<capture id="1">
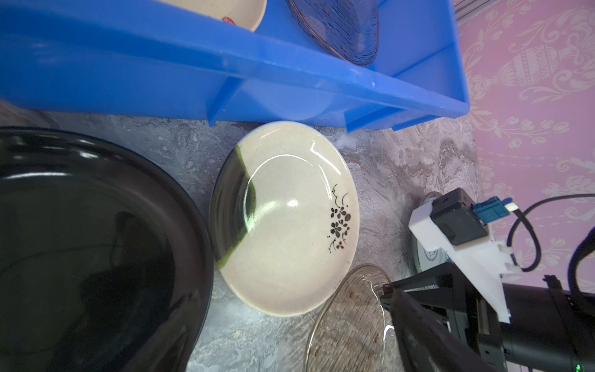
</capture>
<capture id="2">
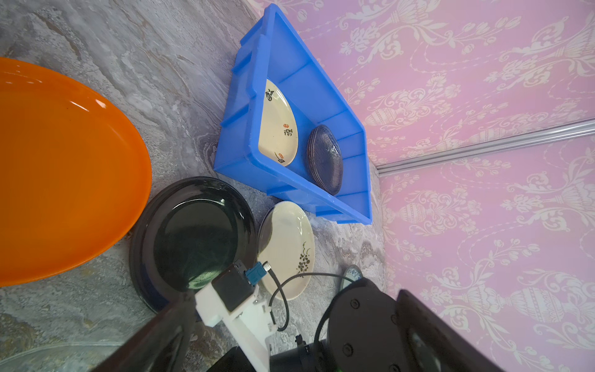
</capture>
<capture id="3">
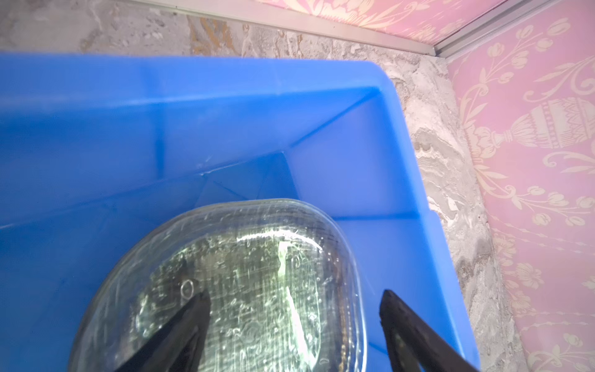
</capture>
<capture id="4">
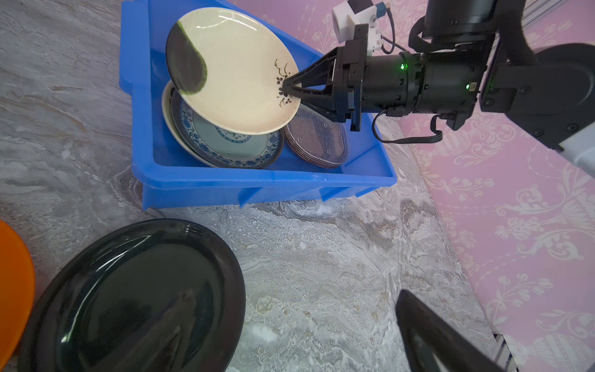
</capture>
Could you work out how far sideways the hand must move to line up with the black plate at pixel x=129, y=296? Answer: 13.8 centimetres left.
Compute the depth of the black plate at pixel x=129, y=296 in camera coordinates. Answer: Approx. 17.3 centimetres.
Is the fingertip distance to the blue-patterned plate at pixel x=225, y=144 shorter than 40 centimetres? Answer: Yes.
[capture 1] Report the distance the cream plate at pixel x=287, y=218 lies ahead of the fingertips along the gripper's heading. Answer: Approx. 9.3 centimetres.
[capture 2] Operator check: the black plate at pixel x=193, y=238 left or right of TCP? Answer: Left.
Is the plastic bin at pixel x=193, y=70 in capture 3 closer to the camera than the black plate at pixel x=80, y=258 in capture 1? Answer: Yes.
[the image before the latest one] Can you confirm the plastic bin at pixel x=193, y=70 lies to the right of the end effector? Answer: No.
